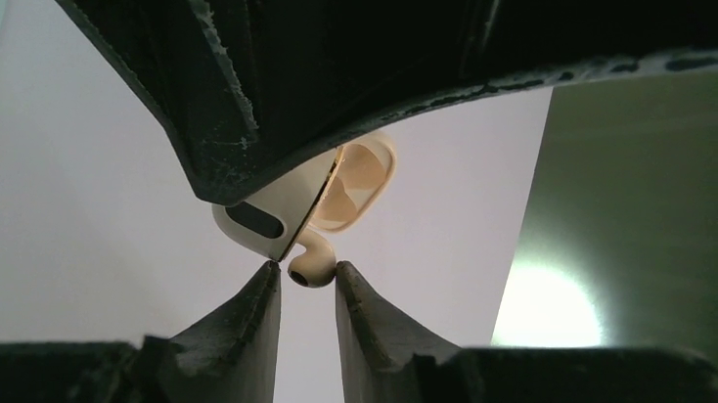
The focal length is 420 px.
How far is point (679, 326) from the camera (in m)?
1.361
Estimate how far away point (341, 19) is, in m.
0.062
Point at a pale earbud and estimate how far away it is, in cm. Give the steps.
Pixel: (313, 265)
Opposite edges: (306, 286), (321, 237)
Span in pixels = √((321 − 306)² + (286 − 237)²) = 51 px
Actual span ≈ 1.8 cm
Depth = focal length × actual span ÷ span in pixels = 420 × 1.8 ÷ 51 = 14.8 cm
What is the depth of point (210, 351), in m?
0.067
